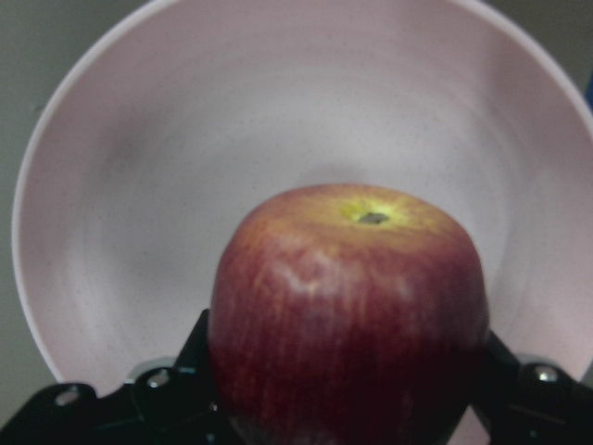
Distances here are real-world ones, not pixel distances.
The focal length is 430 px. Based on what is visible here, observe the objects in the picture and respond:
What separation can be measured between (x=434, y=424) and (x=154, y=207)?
0.12m

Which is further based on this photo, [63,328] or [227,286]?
[63,328]

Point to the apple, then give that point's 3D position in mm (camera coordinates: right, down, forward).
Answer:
(348, 316), at (10, 21, 94)

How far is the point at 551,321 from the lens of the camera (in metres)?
0.16

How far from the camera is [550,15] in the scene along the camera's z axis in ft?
0.46

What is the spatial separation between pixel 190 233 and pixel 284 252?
74 mm

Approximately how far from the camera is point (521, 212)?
0.501ft

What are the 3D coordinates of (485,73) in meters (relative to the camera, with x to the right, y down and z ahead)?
(0.053, -0.043, 0.127)

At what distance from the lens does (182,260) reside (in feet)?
0.56

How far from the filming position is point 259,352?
0.10m

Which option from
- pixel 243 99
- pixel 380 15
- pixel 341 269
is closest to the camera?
pixel 341 269

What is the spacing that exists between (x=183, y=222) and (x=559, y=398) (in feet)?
0.42

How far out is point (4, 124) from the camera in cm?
16.0

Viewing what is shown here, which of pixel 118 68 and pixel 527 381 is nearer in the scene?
pixel 527 381

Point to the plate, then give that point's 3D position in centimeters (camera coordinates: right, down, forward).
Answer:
(186,140), at (-4.1, -2.8, 15.3)

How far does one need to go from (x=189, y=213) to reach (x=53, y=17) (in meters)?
0.08

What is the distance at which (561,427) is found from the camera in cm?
9.2

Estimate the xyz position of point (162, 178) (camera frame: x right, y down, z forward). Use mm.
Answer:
(-52, -15, 159)

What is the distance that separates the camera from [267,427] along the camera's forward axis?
10.1 cm
